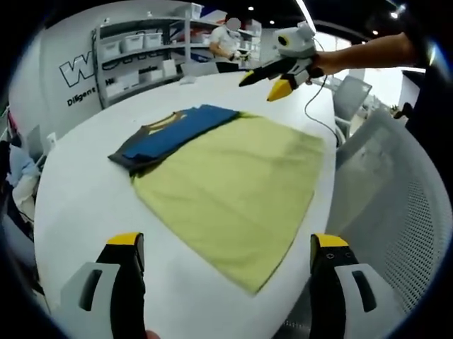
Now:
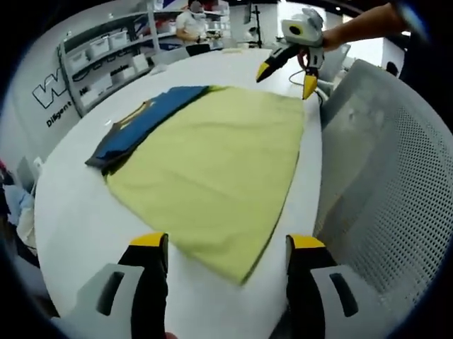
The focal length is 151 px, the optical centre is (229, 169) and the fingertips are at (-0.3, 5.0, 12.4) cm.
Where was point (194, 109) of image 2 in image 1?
[224, 132]
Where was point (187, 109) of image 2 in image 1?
[217, 131]
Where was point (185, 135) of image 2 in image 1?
[215, 156]
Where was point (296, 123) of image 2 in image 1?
[314, 163]
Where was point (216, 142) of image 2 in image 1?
[244, 170]
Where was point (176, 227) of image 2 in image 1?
[202, 240]
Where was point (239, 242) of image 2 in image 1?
[256, 260]
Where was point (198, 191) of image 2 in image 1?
[225, 211]
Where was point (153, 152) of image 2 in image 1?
[184, 166]
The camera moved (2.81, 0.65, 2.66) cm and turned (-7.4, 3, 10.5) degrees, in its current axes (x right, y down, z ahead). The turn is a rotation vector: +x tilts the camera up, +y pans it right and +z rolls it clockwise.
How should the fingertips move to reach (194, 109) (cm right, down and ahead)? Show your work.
In image 1: (224, 132)
Lens distortion: too large to triangulate
Depth ≈ 29.4 cm
Right of the camera ≈ -7.4 cm
Down from the camera ≈ -12.5 cm
From the fingertips = (right, down, depth) - fingertips = (-7.4, -12.5, 29.4) - (-0.3, 5.0, 12.4) = (-7.1, -17.5, 17.0) cm
Between the fingers? no
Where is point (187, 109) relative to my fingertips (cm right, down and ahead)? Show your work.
In image 1: (217, 131)
Lens distortion: too large to triangulate
Depth ≈ 29.9 cm
Right of the camera ≈ -9.2 cm
Down from the camera ≈ -12.9 cm
From the fingertips = (right, down, depth) - fingertips = (-9.2, -12.9, 29.9) - (-0.3, 5.0, 12.4) = (-8.9, -17.9, 17.5) cm
Between the fingers? no
